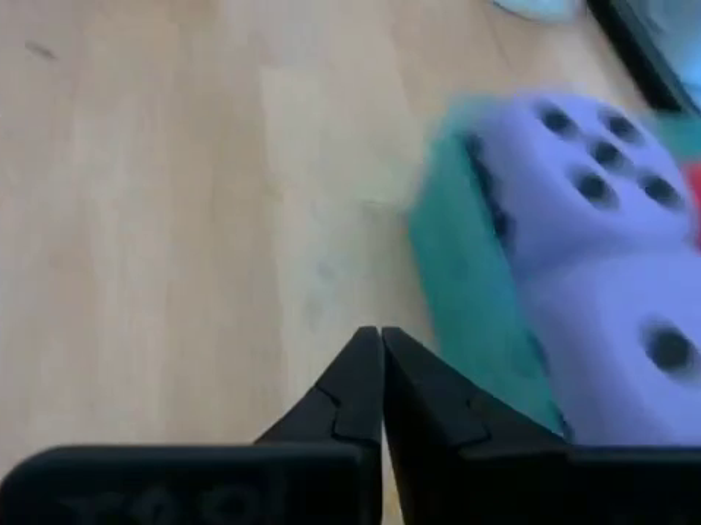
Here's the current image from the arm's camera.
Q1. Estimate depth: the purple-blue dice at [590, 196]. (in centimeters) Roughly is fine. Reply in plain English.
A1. In this image, the depth of the purple-blue dice at [590, 196] is roughly 18 cm.

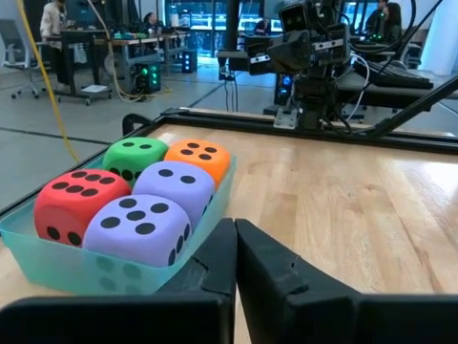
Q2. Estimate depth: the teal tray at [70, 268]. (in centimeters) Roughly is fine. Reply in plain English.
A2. In this image, the depth of the teal tray at [70, 268] is roughly 27 cm.

